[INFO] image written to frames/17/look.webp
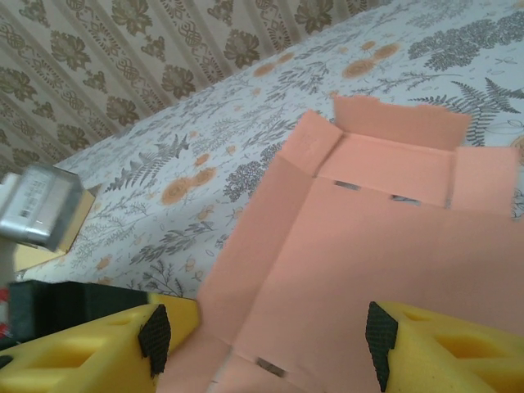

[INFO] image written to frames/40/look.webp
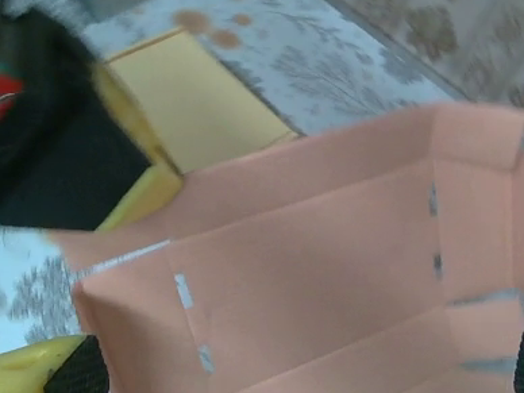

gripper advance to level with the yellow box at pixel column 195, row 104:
13 inches
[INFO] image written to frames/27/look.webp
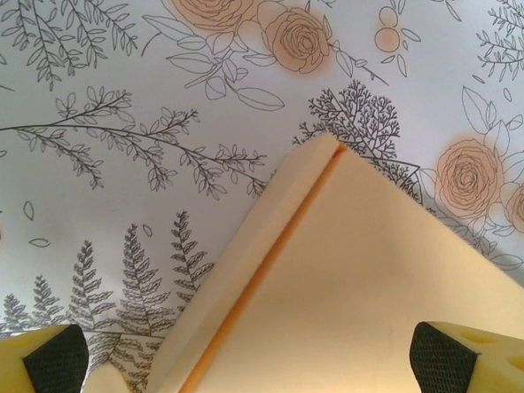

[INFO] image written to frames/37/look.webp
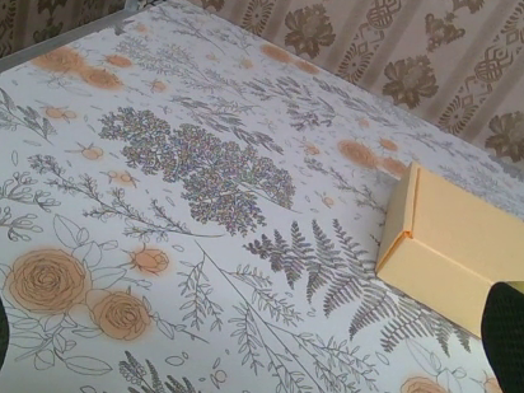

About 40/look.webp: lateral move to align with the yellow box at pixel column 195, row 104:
left 3 inches
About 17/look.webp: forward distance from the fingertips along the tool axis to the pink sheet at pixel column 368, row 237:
5 inches
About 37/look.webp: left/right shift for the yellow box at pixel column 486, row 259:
right 6 inches
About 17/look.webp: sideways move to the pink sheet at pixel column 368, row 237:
right 3 inches
